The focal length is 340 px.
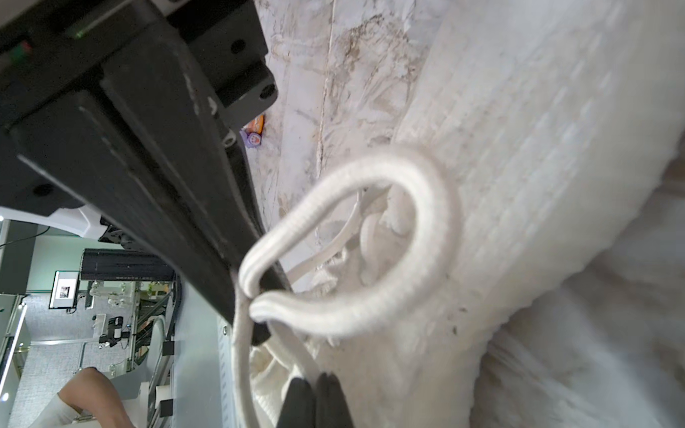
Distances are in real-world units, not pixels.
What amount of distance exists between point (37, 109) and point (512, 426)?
0.170 m

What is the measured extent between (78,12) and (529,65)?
11.9cm

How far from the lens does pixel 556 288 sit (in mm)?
119

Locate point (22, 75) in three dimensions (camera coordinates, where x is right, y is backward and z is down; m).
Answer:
(-0.076, -0.073, -0.031)

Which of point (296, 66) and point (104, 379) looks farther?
point (104, 379)

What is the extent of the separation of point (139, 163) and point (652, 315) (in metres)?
0.140

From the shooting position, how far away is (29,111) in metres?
0.073

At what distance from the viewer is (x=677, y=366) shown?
0.094 m

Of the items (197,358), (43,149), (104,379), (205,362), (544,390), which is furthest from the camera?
(104,379)

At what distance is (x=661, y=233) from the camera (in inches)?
3.89

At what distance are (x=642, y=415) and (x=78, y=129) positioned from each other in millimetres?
160

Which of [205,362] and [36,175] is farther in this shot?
[205,362]

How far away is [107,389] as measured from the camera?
0.881 metres

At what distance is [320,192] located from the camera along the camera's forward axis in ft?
0.204

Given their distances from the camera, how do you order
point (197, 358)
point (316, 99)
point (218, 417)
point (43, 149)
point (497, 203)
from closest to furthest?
1. point (43, 149)
2. point (497, 203)
3. point (316, 99)
4. point (218, 417)
5. point (197, 358)

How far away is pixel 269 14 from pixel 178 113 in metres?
0.401

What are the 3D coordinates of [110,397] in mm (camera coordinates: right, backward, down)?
(-619, -861, 454)

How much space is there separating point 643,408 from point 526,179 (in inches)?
2.62

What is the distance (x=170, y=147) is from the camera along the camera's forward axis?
8.0 centimetres

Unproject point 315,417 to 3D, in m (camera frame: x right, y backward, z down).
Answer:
(-0.006, -0.078, 0.043)

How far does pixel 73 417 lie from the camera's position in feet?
2.853

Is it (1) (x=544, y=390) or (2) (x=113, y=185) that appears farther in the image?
(1) (x=544, y=390)

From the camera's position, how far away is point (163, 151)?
80 mm
